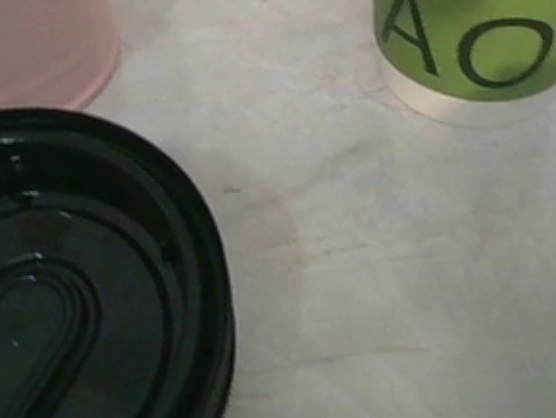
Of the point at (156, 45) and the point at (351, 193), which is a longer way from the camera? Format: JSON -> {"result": "point at (156, 45)"}
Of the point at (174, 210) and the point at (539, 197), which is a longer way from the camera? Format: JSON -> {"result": "point at (539, 197)"}
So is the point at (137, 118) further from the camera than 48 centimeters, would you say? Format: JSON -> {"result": false}
